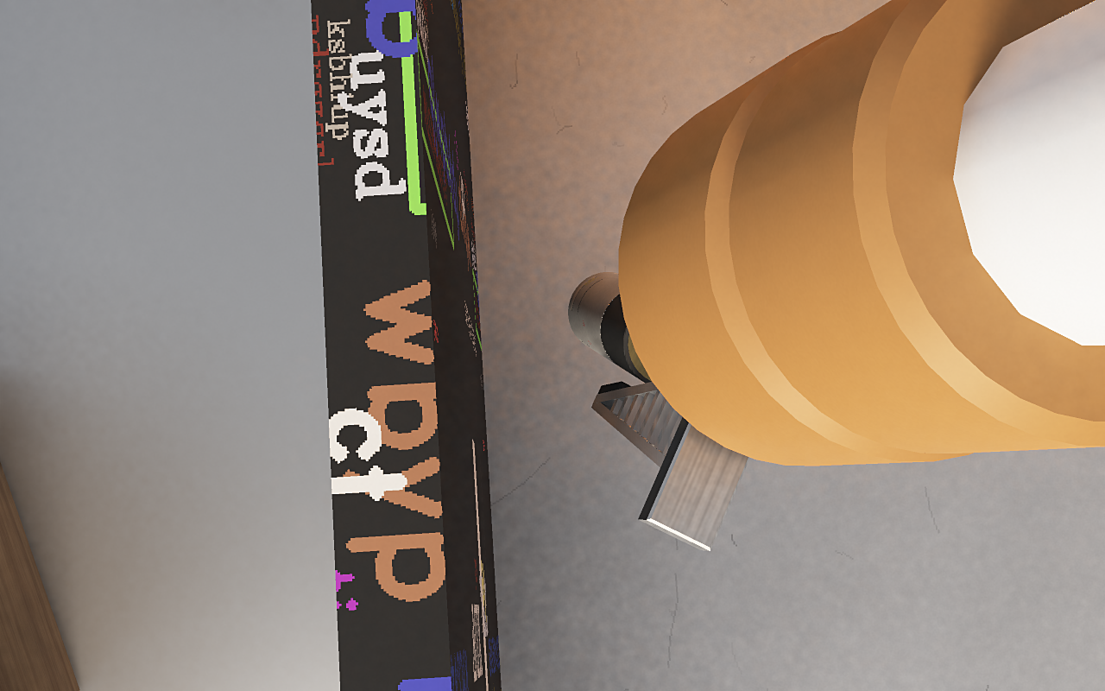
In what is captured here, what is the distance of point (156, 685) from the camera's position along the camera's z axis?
4.668 feet

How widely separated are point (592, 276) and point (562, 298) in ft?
0.49

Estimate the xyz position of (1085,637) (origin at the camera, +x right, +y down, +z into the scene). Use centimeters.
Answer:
(18.1, 9.9, 55.7)

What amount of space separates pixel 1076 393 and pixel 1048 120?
0.130 ft

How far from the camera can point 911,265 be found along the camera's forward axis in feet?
0.67

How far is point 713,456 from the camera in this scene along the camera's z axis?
0.30 meters

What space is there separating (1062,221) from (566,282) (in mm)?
393

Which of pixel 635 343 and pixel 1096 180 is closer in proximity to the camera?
pixel 1096 180

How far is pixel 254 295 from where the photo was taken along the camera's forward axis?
4.848 feet

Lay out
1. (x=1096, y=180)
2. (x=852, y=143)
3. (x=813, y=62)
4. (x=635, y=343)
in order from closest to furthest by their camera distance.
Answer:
(x=1096, y=180)
(x=852, y=143)
(x=813, y=62)
(x=635, y=343)

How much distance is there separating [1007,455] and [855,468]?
5.3 cm

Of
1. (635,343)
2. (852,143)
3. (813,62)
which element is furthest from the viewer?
(635,343)

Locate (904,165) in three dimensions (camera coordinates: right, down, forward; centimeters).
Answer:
(4.4, -2.2, 20.5)

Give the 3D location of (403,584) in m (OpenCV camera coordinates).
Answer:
(-0.027, 0.043, 0.298)

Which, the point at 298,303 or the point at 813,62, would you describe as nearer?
the point at 813,62

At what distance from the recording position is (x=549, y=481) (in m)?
0.56

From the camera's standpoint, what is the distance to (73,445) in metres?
1.46

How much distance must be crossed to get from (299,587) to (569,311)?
1056mm

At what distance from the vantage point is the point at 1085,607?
558mm

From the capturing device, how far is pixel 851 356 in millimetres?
223

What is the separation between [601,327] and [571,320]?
39 millimetres

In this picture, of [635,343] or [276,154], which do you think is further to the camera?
[276,154]

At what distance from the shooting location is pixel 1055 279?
196 mm
